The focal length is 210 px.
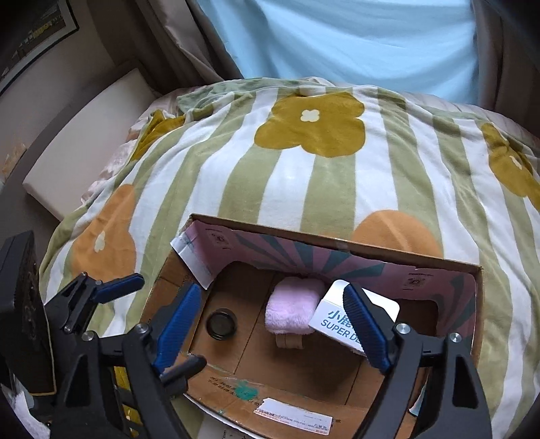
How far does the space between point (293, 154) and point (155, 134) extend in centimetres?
41.6

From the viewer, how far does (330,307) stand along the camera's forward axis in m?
0.15

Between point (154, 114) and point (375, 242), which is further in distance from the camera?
point (154, 114)

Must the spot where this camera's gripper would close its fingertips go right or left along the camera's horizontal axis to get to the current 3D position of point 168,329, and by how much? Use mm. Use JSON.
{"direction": "left", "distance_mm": 45}

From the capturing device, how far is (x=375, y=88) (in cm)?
39.3

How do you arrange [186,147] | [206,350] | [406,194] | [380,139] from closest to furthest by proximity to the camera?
1. [206,350]
2. [406,194]
3. [380,139]
4. [186,147]

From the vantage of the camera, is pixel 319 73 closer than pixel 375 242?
No

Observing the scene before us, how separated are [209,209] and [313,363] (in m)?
0.28

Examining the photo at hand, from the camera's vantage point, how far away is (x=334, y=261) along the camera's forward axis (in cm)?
18.2

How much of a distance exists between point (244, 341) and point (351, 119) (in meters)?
0.45

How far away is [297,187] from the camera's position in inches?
12.25

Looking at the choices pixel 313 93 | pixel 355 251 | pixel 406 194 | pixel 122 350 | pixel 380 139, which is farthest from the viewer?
pixel 313 93

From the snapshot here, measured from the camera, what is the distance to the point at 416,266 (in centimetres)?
13.7

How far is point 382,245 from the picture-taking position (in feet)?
0.78

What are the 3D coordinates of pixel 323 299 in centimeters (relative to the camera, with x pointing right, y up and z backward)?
(4.4, -5.5, -15.7)

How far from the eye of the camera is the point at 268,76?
0.75 m

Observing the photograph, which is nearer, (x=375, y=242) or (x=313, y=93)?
(x=375, y=242)

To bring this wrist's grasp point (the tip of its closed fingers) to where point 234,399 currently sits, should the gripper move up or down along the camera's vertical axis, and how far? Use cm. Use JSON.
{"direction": "down", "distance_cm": 11.2}

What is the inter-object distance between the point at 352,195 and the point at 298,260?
0.14 metres

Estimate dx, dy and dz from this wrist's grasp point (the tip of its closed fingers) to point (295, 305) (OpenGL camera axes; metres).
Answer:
(0.023, -0.034, -0.059)

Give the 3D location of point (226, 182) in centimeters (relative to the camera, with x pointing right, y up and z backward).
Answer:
(-7.4, 8.3, -34.4)

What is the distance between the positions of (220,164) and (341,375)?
385mm

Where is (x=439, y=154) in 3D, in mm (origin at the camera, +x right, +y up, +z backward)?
(351, 158, -297)

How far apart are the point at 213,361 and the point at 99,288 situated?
0.556 ft

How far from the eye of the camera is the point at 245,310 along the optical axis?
0.25 m

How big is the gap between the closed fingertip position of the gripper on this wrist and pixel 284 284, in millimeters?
93

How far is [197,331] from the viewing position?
9.93 inches
